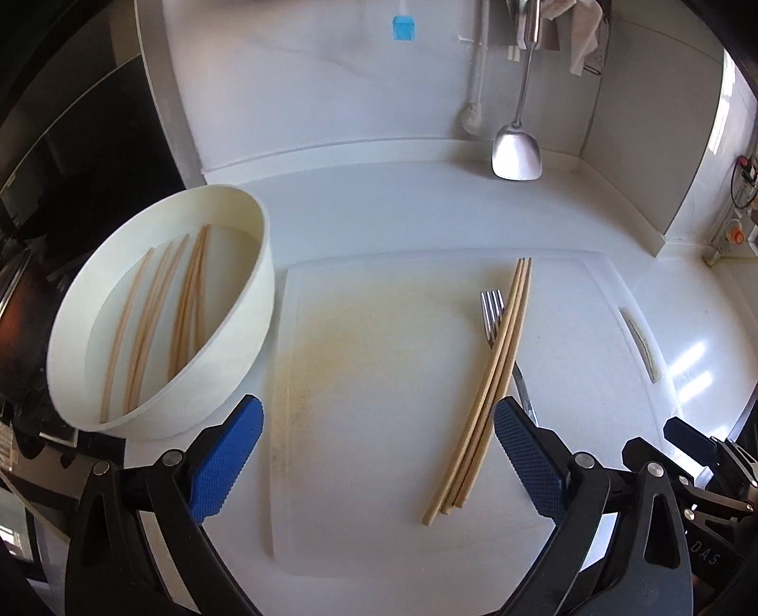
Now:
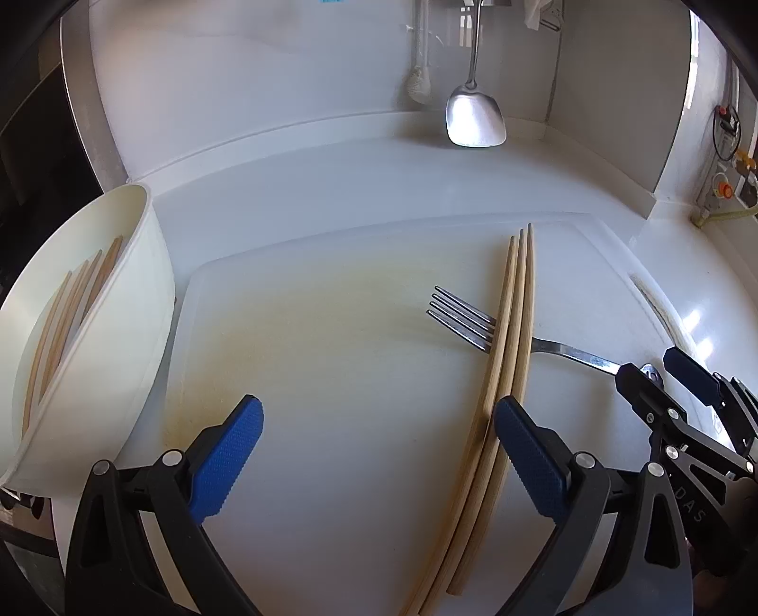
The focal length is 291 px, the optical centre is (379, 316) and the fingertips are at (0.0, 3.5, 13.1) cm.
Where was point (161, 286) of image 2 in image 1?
[272, 277]
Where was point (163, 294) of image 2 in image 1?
[269, 282]
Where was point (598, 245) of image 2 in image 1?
[599, 280]
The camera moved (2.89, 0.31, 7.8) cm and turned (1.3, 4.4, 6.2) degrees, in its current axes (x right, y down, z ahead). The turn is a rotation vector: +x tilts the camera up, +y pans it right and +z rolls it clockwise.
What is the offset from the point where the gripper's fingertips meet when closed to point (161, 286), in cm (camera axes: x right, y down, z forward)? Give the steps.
Same point in image 1: (272, 277)
Lens distortion: too large to triangulate
Depth ≈ 14.9 cm
Right of the camera ≈ -14.1 cm
Down from the camera ≈ -1.9 cm
Offset = (right, down, depth) − fingertips = (-14.1, -1.9, 14.9) − (0.0, 3.5, 13.1) = (-14.1, -5.4, 1.8) cm
Is that point where the fingertips would close? no
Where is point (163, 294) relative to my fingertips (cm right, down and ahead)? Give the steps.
Same point in image 1: (269, 282)
Lens distortion: too large to triangulate
Depth ≈ 15.1 cm
Right of the camera ≈ -14.0 cm
Down from the camera ≈ -1.5 cm
Offset = (right, down, depth) − fingertips = (-14.0, -1.5, 15.1) − (0.0, 3.5, 13.1) = (-14.0, -5.0, 2.0) cm
Is that point where the fingertips would close? no
